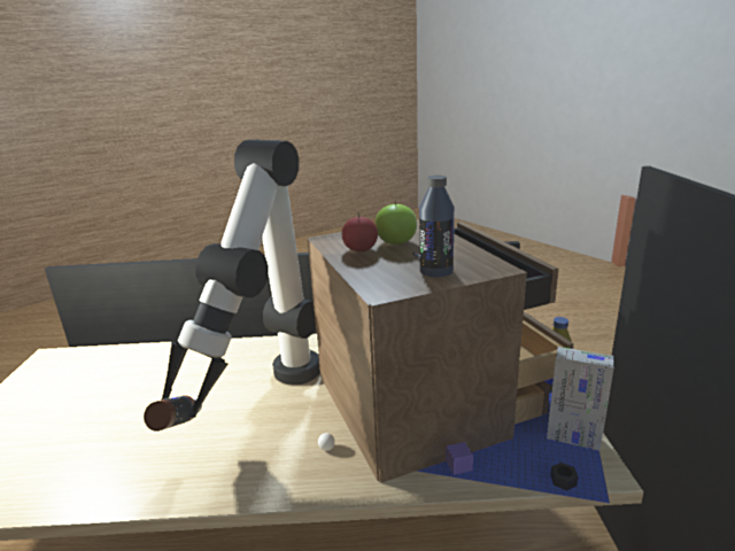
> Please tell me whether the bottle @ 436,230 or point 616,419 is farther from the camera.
Point 616,419
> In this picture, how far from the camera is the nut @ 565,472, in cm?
About 86.8 cm
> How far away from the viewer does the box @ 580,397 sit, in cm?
About 89.8 cm
